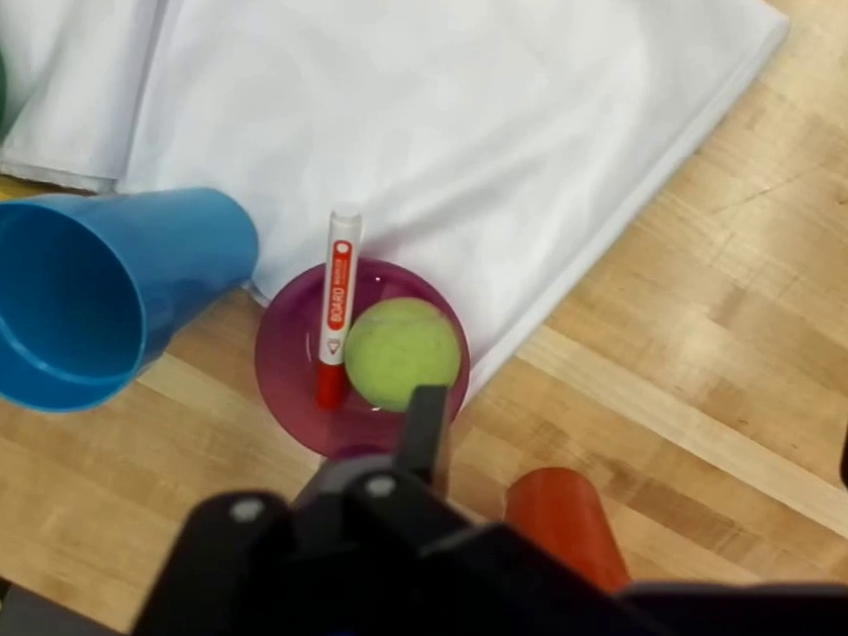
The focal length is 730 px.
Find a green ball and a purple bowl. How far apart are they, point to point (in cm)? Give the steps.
Green ball: pixel (402, 348), depth ≈ 37.7 cm
Purple bowl: pixel (286, 384), depth ≈ 41.5 cm
Gap in the image plane ≈ 7.5 cm
Depth gap = 41.5 − 37.7 = 3.8 cm
Total distance = √(gap in the image plane² + depth gap²) = √(7.5² + 3.8²) = 8.4 cm
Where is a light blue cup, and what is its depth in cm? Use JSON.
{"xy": [193, 244], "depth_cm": 34.2}
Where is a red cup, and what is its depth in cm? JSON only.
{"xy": [566, 526], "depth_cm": 39.1}
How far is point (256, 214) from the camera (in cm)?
42.4
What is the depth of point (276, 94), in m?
0.410
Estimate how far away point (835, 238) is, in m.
0.433
